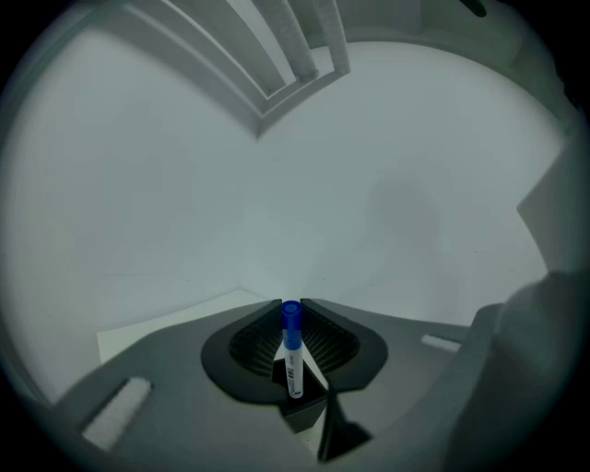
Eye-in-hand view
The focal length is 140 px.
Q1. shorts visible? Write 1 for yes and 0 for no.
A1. 0

